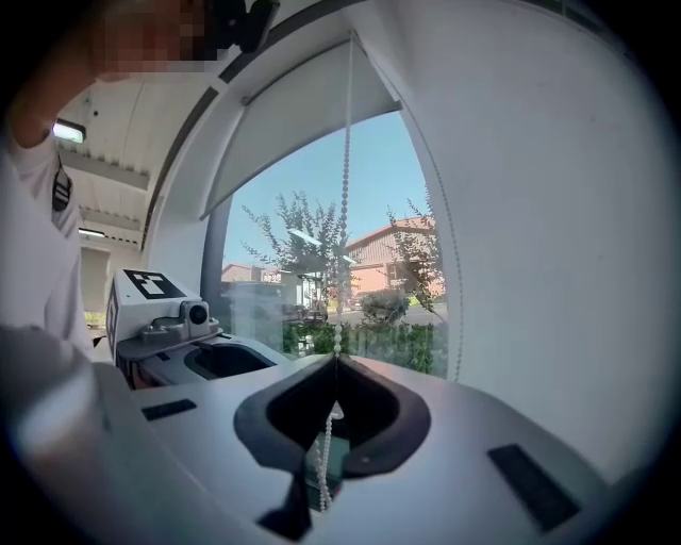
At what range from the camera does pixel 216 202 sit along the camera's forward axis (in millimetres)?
453

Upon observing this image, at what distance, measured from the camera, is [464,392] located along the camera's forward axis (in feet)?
0.165

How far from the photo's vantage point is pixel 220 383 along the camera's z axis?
0.173 ft

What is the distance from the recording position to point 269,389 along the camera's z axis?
0.059 m

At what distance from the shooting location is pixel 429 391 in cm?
5.8

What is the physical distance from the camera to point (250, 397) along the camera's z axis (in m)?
0.050

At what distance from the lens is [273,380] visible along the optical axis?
67 millimetres
